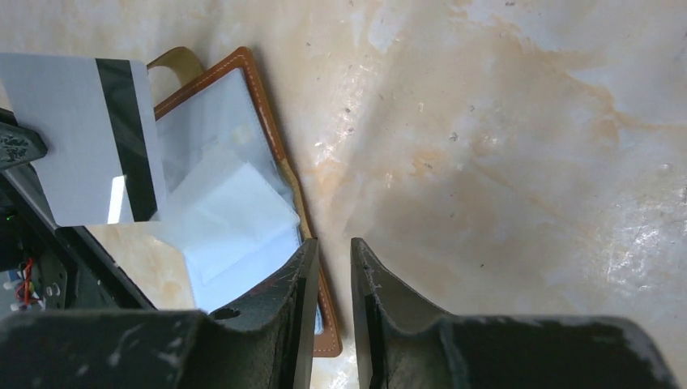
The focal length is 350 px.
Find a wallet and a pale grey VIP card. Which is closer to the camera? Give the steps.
Wallet: at (185, 113), depth ≈ 19.4 cm
Pale grey VIP card: at (79, 97), depth ≈ 15.2 cm
Depths: 15.2 < 19.4
Answer: pale grey VIP card
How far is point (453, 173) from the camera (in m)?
0.14
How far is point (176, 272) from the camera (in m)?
0.25
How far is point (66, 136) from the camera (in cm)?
15.8
